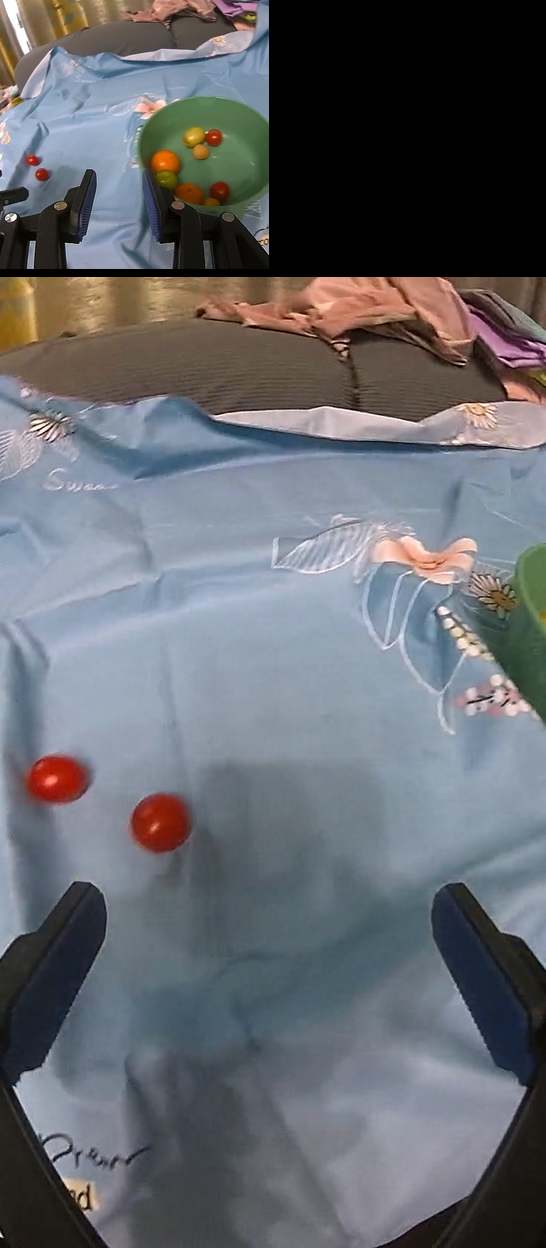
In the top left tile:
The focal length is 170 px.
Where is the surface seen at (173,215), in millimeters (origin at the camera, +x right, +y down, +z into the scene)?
(20, 40, 76)

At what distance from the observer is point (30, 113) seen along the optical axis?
0.528 meters

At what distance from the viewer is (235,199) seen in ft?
0.653

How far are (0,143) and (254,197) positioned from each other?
2.035 ft

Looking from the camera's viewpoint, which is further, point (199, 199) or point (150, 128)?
point (150, 128)

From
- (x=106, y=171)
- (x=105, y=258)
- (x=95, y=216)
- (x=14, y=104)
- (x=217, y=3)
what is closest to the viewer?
(x=105, y=258)

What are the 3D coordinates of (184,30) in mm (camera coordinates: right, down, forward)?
(201, -394, 545)

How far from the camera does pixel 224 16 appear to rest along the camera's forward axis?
501 millimetres

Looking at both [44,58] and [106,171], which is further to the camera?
[44,58]

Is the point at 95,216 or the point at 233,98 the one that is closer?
the point at 95,216

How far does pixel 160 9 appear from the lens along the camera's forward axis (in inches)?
20.79

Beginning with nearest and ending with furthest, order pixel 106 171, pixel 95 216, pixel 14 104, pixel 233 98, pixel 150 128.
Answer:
pixel 95 216, pixel 150 128, pixel 106 171, pixel 233 98, pixel 14 104

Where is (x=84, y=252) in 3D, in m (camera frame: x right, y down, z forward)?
(-0.065, 0.162, 0.186)

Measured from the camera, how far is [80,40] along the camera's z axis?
600mm

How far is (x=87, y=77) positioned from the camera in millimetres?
636

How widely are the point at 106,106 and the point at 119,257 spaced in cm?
32.3

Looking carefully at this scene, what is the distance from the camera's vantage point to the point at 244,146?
24.9 cm

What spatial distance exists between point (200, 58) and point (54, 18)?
0.946m

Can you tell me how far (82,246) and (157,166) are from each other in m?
0.158

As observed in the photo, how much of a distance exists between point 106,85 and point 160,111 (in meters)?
0.351

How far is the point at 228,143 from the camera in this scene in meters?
0.274

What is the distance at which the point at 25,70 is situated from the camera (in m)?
0.648

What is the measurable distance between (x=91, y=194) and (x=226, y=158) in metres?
0.245
